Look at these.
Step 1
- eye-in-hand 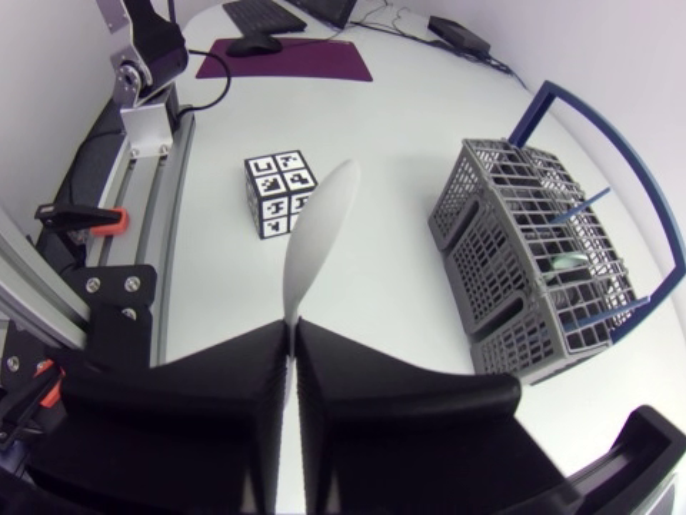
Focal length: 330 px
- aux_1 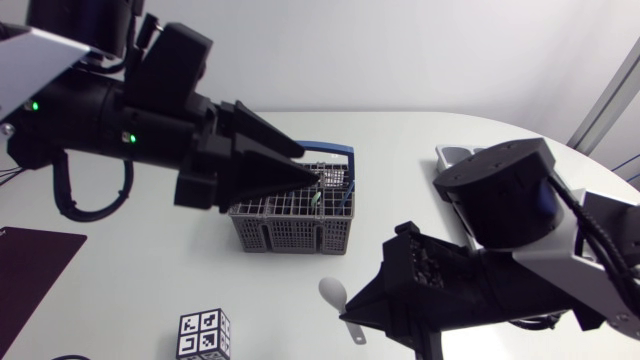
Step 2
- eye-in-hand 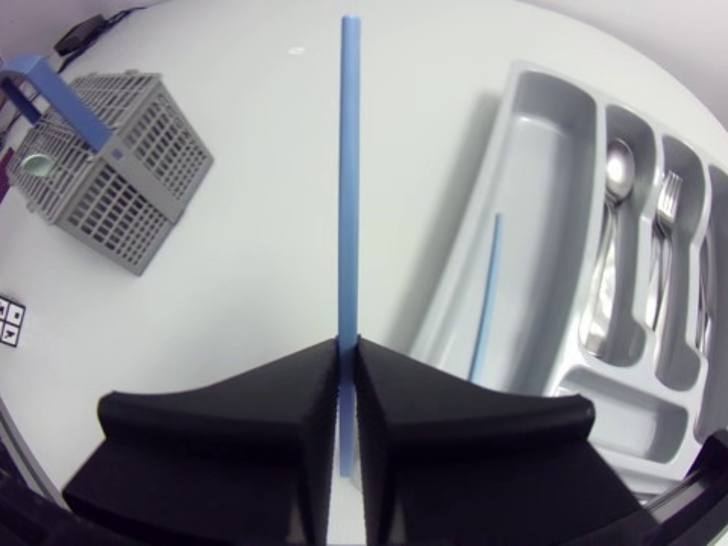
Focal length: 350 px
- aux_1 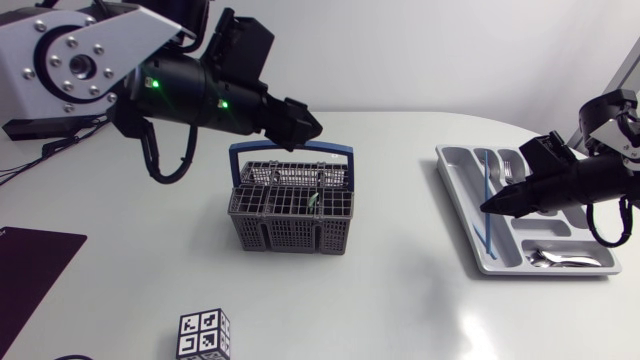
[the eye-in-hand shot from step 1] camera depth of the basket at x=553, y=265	213 millimetres.
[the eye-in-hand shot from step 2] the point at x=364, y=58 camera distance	349 millimetres.
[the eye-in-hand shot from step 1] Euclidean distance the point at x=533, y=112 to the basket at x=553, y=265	154 millimetres.
